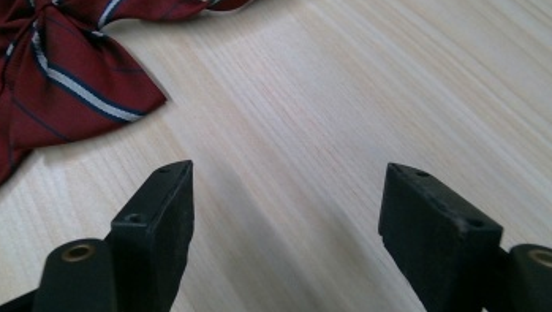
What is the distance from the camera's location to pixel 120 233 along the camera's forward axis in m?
0.06

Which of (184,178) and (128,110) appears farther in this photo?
(128,110)

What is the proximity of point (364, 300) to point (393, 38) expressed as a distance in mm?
109

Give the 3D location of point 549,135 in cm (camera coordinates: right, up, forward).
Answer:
(10.7, 0.8, 14.1)

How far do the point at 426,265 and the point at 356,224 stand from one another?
48mm

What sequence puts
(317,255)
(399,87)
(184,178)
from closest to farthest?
(184,178) < (317,255) < (399,87)

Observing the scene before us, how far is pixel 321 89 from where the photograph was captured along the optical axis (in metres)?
0.14

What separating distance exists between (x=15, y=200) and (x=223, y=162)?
0.266ft

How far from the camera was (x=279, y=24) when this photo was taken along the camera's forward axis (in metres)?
0.16

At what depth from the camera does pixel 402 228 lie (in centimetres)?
8.8

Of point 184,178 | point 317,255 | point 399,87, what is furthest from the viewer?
point 399,87

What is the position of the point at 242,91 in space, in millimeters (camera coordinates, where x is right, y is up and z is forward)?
(-14, 27, 143)

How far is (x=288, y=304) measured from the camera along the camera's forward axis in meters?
0.12

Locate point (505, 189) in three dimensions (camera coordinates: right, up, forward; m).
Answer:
(0.085, -0.012, 0.133)

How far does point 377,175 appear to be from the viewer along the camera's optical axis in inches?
5.23

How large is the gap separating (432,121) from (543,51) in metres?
0.06

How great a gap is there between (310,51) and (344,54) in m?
0.01

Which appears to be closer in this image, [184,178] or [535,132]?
[184,178]

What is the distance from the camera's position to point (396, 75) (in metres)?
0.15

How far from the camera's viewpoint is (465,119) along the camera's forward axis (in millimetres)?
142

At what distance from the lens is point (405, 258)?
0.09 metres

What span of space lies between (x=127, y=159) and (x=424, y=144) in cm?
11.6
